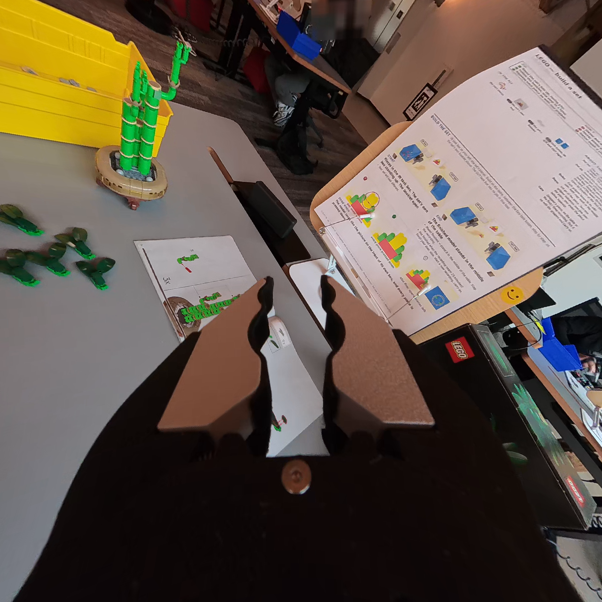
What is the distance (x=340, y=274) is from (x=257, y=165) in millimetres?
399

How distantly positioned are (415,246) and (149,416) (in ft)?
1.407

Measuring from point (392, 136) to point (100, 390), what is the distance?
55.3cm

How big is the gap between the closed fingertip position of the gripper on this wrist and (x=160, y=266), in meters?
0.340

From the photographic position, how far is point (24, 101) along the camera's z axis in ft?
1.155

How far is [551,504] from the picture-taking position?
0.747ft

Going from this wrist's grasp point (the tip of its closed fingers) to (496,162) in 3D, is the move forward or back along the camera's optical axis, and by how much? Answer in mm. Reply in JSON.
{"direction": "forward", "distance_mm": 208}

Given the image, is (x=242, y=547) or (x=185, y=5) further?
(x=185, y=5)

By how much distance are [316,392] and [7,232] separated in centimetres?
48.5

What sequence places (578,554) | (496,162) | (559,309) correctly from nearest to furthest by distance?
1. (496,162)
2. (578,554)
3. (559,309)

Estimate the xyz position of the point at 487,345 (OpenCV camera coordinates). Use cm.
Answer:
(21.8, 5.1, 29.5)

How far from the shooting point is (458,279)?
1.262ft

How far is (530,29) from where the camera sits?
4.516 meters

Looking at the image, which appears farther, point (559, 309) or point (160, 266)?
point (559, 309)

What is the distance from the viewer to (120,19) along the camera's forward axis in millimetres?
2065

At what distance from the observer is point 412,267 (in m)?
0.414

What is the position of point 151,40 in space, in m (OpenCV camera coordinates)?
(-1.288, -2.246, 2.178)

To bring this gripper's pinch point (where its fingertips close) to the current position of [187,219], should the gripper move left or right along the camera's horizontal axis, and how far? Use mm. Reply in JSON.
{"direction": "left", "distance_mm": 216}

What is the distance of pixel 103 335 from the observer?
31.7 centimetres

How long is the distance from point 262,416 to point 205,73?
3339 mm

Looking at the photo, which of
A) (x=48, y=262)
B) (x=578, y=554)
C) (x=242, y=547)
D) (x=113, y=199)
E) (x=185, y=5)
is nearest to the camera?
(x=242, y=547)

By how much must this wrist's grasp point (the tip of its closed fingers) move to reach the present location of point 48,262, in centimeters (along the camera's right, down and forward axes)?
(-31.1, -3.5, 15.9)

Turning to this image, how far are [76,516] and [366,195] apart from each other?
0.480m

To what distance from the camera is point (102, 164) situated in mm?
382

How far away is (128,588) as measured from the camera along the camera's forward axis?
38mm

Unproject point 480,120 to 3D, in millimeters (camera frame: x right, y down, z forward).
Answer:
(263, -265, 371)

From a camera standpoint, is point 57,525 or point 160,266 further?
point 160,266
